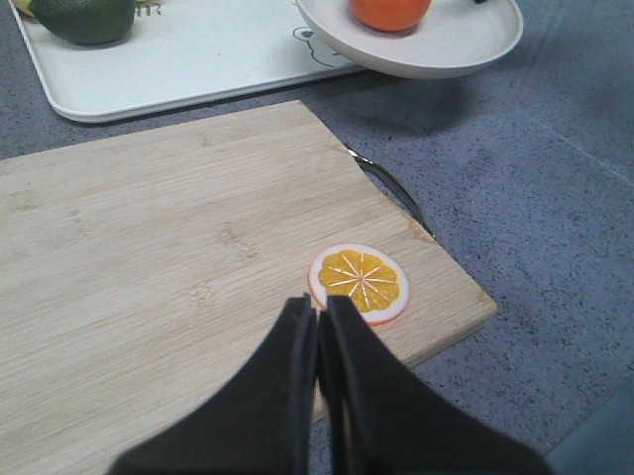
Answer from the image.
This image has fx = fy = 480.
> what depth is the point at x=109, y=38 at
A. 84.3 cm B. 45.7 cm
B
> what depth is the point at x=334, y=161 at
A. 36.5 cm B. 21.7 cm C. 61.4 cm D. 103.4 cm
A
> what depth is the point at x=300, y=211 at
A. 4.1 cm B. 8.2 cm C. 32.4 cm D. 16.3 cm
C
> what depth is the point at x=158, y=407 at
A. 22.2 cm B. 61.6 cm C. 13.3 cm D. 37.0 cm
A
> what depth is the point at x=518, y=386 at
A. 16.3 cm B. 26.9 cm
B
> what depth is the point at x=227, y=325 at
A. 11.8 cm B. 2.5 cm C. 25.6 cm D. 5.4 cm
C
